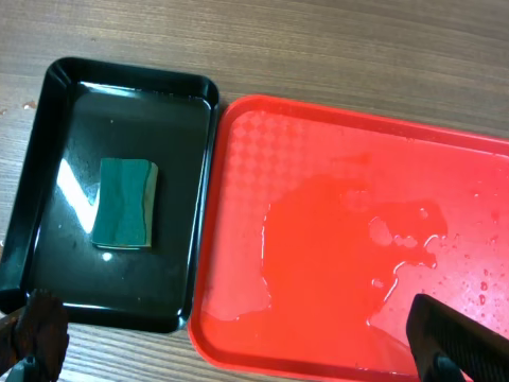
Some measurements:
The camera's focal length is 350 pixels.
What is the depth value of the black tray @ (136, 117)? A rough figure will do.

40 centimeters from the camera.

By how much, and which way, is the black tray off to the side of the gripper? A rough figure will do.

From here, 12 centimeters to the left.

In this wrist-cam shot, is the green sponge on the left or the right side of the fingers?

Going by the photo, left.

Distance from the jaw tips to the green sponge along the approach axis? A rough figure will do.

Approximately 24 centimeters.

